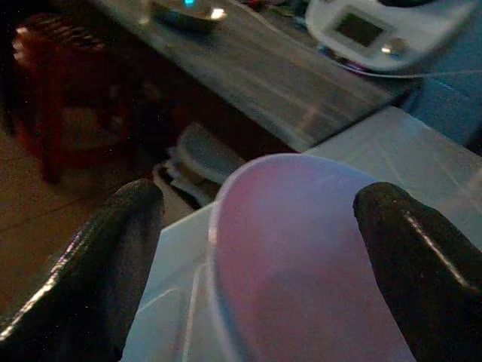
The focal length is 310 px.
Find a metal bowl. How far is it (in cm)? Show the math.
Pixel: (193, 15)
Endpoints: (150, 11), (225, 18)
Apparent size = √((225 − 150)² + (18 − 11)²) = 75 px
True size ≈ 12.1 cm
Distance from the camera = focal length × true size ÷ apparent size = 310 × 12.1 ÷ 75 = 50.0 cm
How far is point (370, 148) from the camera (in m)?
0.39
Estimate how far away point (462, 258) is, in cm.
6.2
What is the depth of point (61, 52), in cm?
82.8
